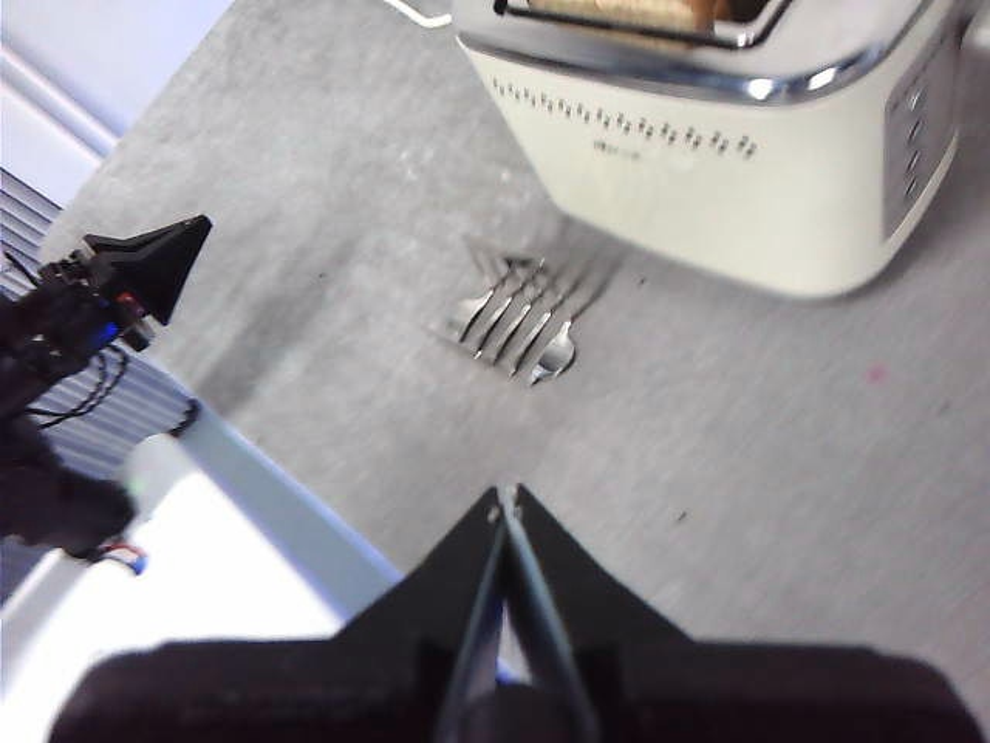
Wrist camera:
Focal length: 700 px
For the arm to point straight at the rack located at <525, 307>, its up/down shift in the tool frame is 7 centimetres down.
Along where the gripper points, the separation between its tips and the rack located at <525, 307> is 39 centimetres.
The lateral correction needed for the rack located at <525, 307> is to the right.
